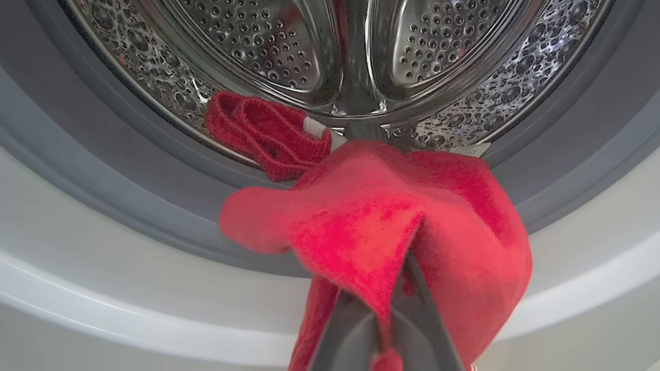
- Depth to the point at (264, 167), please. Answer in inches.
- 9.4 in
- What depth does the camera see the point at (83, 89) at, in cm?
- 17.7 cm
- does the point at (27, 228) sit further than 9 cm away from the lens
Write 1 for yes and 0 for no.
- 1
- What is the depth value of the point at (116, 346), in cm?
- 21.9 cm
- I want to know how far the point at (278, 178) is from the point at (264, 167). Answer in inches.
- 0.4 in
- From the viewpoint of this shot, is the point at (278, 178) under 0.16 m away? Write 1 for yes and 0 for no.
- 0
